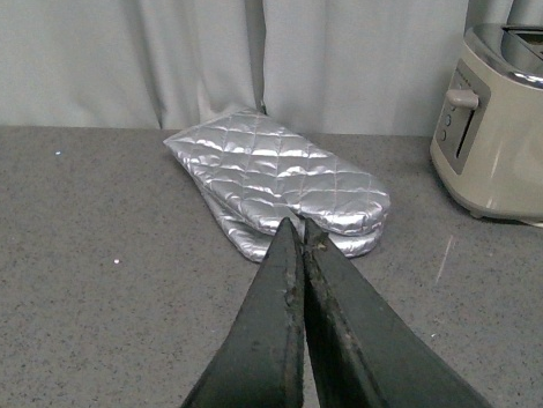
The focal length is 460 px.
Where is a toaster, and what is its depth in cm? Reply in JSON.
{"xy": [522, 149], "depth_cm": 46.6}
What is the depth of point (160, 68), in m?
0.643
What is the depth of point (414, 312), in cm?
42.5
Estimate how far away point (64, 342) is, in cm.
38.9
